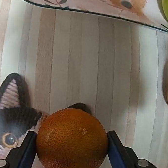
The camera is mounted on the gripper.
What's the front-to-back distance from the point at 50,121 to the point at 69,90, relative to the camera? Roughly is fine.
It's 4 cm deeper.
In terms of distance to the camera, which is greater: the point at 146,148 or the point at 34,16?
The point at 146,148, by depth.
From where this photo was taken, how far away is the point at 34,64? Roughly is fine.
The depth is 13 cm.
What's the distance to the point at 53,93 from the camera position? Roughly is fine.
14 cm or so.
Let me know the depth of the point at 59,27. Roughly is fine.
The camera is 14 cm from the point at 59,27.
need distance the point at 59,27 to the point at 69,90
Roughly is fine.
About 6 cm, straight-line.
